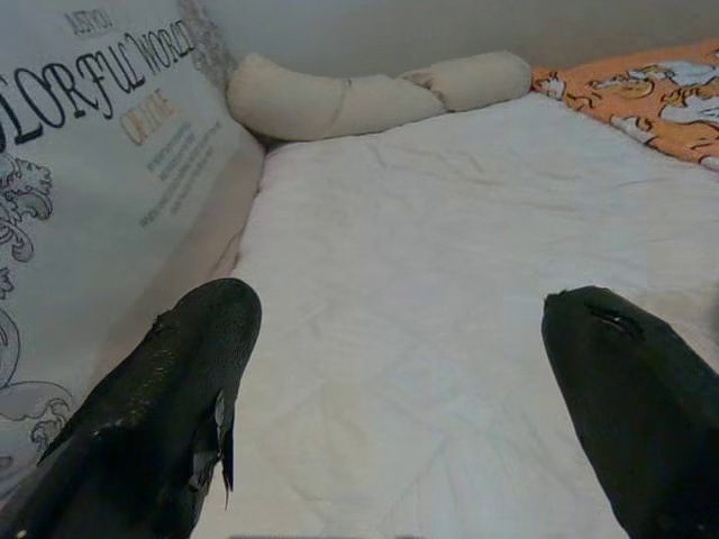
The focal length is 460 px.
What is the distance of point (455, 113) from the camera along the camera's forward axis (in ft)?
3.46

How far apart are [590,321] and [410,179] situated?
748 millimetres

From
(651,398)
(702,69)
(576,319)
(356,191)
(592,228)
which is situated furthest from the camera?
(702,69)

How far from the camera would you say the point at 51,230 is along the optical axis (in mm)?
389

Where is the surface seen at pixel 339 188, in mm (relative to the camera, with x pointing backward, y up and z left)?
(-826, 154, 44)

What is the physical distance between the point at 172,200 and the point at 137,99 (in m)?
0.14

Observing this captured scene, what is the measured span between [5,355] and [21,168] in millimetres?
159

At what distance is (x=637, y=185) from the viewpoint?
0.66 meters

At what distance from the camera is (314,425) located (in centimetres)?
39.3

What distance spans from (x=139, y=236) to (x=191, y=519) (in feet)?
1.66

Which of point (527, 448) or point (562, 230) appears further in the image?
point (562, 230)

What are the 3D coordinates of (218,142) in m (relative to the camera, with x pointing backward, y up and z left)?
(-0.839, 0.242, 0.268)

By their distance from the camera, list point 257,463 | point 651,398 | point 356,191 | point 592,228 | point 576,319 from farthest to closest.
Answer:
1. point 356,191
2. point 592,228
3. point 257,463
4. point 576,319
5. point 651,398

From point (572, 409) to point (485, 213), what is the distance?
1.988 feet

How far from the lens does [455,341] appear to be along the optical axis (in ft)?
1.48

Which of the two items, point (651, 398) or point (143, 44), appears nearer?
point (651, 398)

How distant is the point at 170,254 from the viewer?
56.6 centimetres

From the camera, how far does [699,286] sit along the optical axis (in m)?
0.47

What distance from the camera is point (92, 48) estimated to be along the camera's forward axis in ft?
1.81

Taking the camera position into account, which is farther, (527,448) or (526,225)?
(526,225)

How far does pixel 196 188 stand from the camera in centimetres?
68.9

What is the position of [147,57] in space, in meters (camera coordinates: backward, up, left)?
(-0.685, 0.326, 0.327)

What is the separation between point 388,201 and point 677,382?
0.70 m
